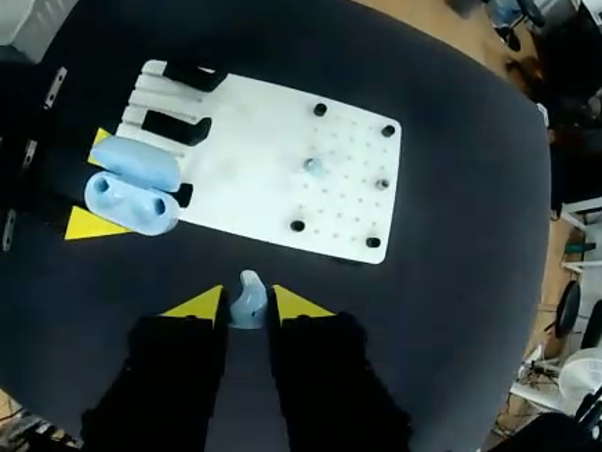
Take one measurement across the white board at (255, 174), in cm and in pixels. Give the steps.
True size ≈ 15.7 cm
Edges: (241, 236), (277, 86)
Size in pixels = √((277 - 241)² + (236 - 86)²) = 154 px
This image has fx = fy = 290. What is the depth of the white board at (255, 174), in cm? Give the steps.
Distance from the camera = focal length × true size / size in pixels = 290 × 15.7 / 154 = 29.6 cm
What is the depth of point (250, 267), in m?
0.27
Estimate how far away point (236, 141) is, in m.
0.28
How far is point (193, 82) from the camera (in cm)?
27.4
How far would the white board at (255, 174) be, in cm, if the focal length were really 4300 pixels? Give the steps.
Distance from the camera = focal length × true size / size in pixels = 4300 × 15.7 / 154 = 438.4 cm
